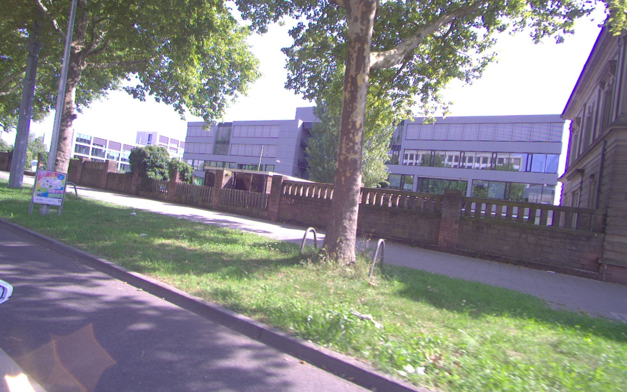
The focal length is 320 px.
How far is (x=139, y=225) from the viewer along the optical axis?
9.74 m

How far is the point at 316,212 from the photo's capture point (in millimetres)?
17041

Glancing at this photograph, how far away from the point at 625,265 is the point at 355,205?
1050 centimetres

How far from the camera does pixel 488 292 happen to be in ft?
21.9

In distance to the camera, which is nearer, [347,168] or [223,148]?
[347,168]

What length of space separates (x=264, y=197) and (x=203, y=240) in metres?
10.6

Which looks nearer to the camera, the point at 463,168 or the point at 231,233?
the point at 231,233

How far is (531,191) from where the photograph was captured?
41.1 meters

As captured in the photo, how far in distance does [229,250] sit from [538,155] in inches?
1848

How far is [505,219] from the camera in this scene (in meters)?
13.1

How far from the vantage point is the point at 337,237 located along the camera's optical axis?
662 centimetres

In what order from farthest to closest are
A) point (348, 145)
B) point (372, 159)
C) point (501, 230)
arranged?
point (372, 159)
point (501, 230)
point (348, 145)

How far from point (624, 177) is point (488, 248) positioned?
4815 mm

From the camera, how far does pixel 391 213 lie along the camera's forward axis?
1496 cm

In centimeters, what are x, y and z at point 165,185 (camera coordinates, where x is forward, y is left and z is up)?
(2373, 1104, 137)

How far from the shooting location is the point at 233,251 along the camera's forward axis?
7488 mm

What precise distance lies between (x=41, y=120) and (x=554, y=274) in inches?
1942

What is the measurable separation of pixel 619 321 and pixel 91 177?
35187 millimetres

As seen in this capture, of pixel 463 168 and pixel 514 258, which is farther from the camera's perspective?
pixel 463 168

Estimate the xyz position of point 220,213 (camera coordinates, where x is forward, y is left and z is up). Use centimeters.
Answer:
(1923, 563, -49)

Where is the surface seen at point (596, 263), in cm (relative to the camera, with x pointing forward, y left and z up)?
(1121, -978, -197)

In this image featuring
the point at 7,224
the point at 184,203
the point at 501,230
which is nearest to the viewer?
the point at 7,224

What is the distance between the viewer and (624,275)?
10.8 meters
